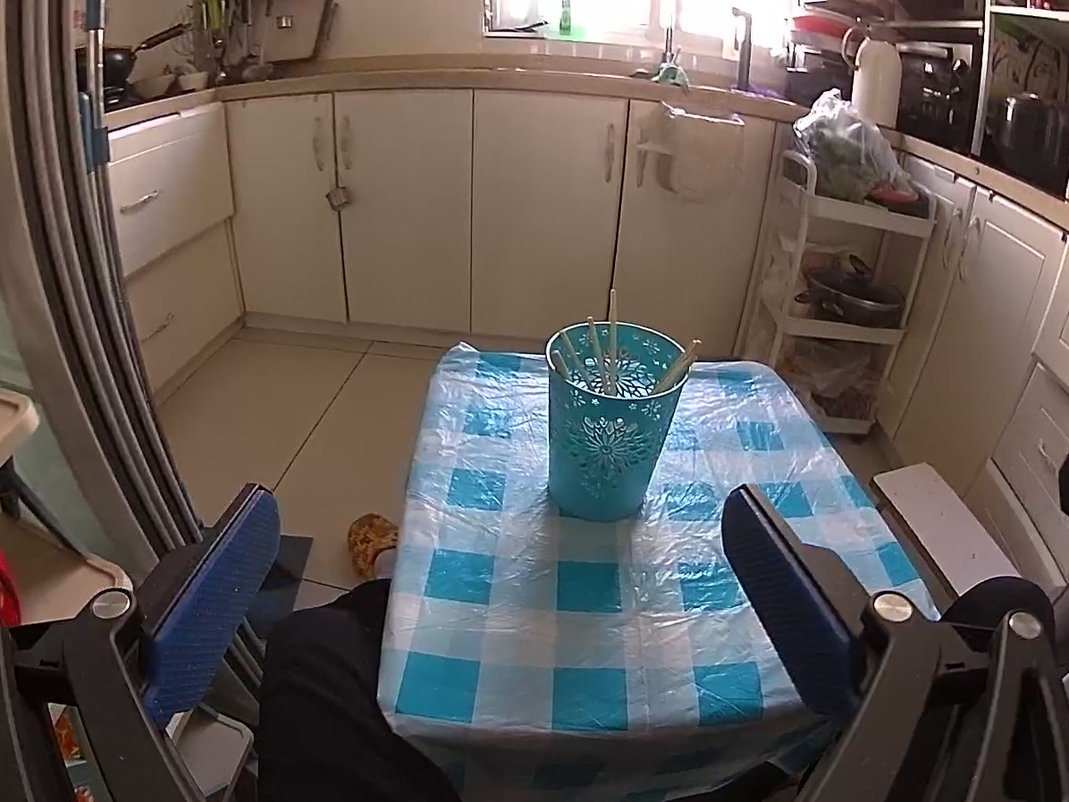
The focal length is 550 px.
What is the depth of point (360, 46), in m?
1.671
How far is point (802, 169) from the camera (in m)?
1.014
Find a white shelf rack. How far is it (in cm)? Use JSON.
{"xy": [802, 206], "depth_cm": 100.2}
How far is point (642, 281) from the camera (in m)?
1.383
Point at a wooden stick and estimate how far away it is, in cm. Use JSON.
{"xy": [672, 376], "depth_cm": 46.6}
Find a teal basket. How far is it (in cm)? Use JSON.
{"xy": [608, 441], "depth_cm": 44.9}
